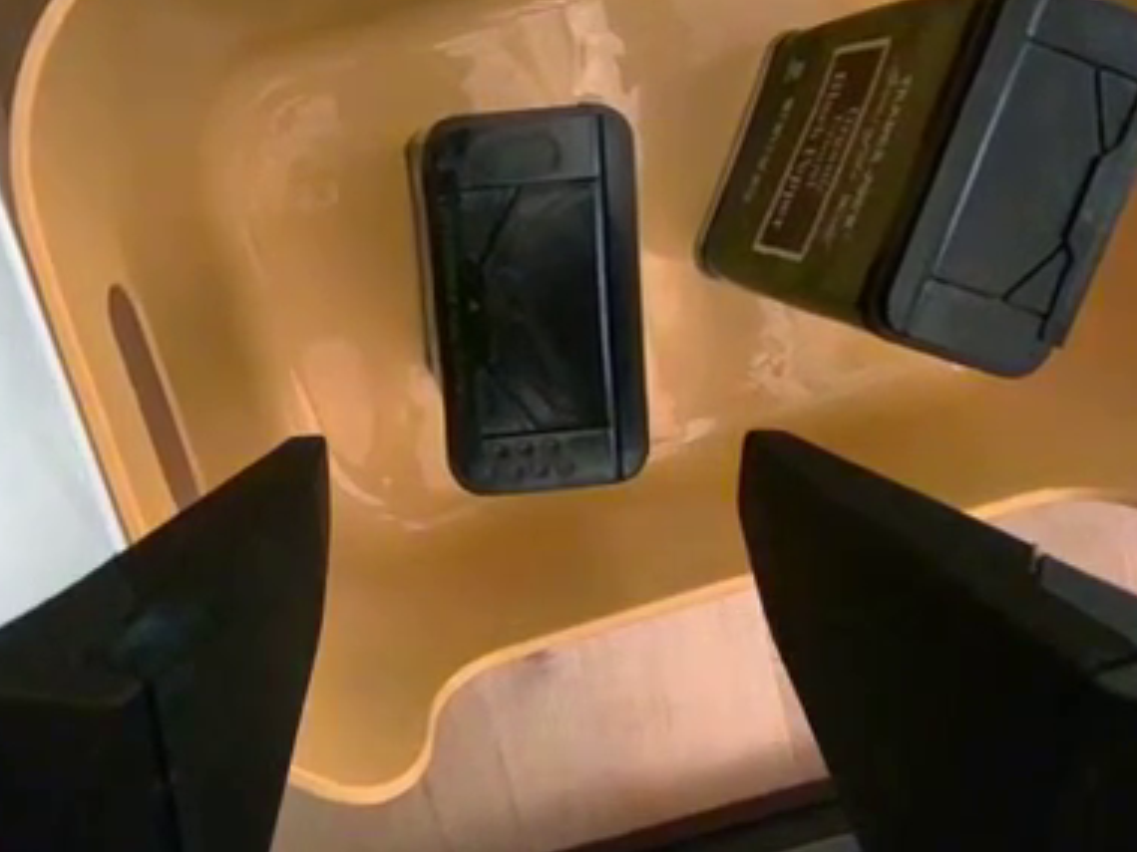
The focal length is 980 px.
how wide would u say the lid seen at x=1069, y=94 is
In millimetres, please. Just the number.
29

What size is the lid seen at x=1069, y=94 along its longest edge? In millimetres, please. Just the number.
56

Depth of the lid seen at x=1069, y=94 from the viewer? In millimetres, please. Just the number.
143

